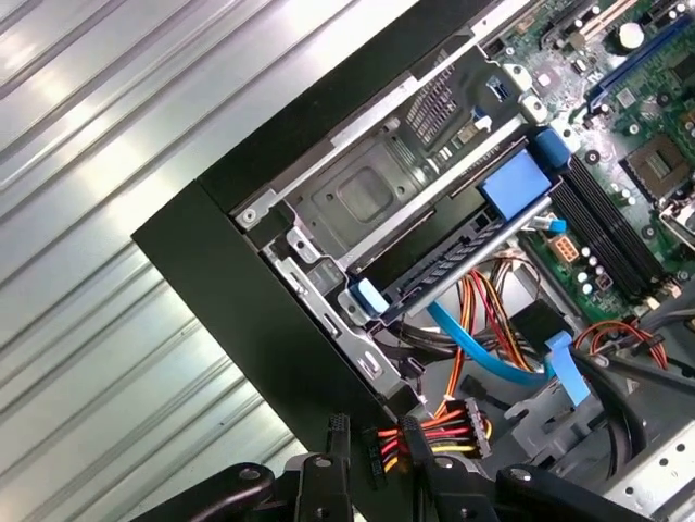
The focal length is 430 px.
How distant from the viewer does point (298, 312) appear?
0.177 metres

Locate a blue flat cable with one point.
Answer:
[478, 348]

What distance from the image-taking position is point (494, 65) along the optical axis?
0.641 feet

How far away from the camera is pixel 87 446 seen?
0.347 m

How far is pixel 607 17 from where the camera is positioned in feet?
1.069

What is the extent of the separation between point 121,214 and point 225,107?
0.122 meters

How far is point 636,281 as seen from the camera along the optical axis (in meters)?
0.338

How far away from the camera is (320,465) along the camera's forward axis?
10.8cm

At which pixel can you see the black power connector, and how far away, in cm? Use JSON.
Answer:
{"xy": [377, 446], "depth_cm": 17.3}

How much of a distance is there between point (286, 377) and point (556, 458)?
0.919 ft

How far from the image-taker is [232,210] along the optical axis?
0.581 feet

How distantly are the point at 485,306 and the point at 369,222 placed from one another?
11.8 centimetres

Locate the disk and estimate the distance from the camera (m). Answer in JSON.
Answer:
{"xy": [437, 266], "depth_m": 0.201}

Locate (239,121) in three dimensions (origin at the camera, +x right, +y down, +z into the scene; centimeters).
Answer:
(-8.8, -11.8, 34.9)

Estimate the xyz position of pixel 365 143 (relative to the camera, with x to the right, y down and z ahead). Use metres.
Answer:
(0.014, -0.100, 0.349)

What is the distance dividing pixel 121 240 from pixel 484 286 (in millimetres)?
285

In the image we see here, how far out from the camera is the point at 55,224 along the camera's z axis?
345mm

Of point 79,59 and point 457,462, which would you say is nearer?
point 457,462

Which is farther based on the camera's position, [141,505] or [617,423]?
[141,505]

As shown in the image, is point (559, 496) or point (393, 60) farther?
point (393, 60)
